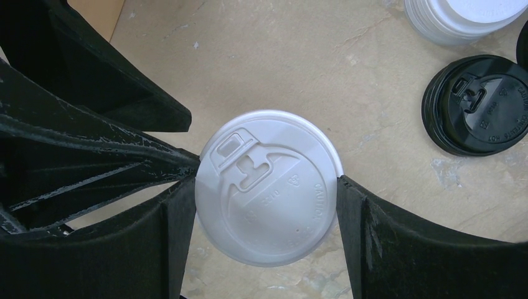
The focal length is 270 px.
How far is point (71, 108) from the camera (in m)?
0.091
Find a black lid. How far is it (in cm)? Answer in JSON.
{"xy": [476, 96], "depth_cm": 22.9}
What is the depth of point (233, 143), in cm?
14.2
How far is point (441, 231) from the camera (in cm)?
7.5
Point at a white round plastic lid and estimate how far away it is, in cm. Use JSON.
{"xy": [270, 169], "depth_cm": 14.4}
